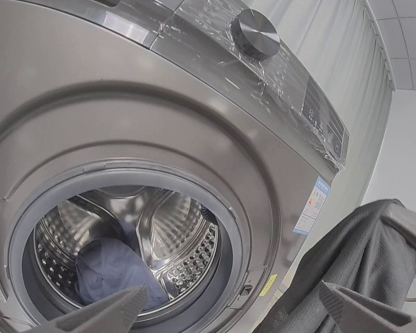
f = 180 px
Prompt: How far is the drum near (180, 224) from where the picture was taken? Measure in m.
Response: 0.54 meters

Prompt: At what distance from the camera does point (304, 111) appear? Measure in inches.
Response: 9 inches

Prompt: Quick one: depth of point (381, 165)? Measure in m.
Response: 1.79 meters

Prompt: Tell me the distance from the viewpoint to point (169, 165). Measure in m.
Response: 0.19 meters

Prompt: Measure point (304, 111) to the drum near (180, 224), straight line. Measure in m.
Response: 0.45 meters

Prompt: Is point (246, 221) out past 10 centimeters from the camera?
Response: yes

